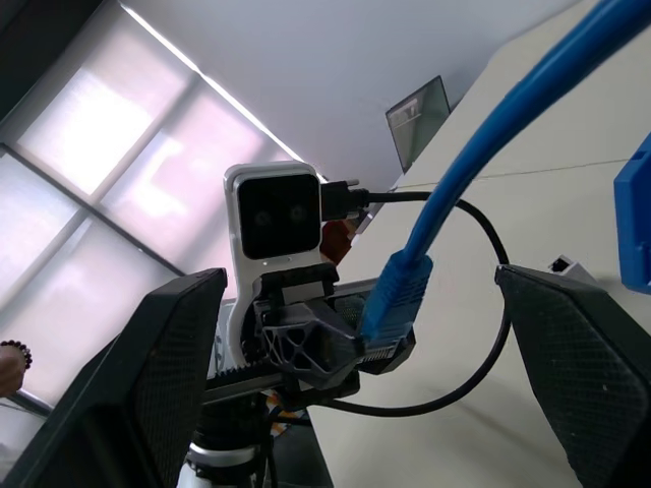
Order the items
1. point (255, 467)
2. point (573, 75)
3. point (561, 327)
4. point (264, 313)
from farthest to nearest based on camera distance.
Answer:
point (255, 467) → point (264, 313) → point (561, 327) → point (573, 75)

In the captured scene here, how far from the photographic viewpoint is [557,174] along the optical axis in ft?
1.331

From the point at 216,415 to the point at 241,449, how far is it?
0.033 m

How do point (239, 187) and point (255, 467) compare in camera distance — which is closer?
point (239, 187)

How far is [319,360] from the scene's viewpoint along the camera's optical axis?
14.1 cm

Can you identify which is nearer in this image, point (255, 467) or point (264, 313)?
point (264, 313)

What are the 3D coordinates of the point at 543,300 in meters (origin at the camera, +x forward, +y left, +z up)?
(0.081, -0.045, -0.012)

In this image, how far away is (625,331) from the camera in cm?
6.5

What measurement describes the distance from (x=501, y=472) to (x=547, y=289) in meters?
0.224

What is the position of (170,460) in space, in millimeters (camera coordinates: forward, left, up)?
(68, 26, -37)

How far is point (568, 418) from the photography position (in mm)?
74

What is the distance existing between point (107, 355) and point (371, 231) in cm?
68.4

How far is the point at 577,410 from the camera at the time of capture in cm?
7.1

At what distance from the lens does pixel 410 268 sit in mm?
95

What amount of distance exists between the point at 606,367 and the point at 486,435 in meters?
0.244

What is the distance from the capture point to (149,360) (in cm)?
6.1

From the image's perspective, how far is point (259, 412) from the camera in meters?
0.257

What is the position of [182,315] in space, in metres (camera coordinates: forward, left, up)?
(0.074, 0.026, -0.013)

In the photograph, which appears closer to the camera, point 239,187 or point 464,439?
point 239,187

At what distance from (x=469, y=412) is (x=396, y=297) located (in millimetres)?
241

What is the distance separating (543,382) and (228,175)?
0.476 ft

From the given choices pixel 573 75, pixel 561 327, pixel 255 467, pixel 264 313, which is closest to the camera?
pixel 573 75

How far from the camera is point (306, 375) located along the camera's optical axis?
150 mm
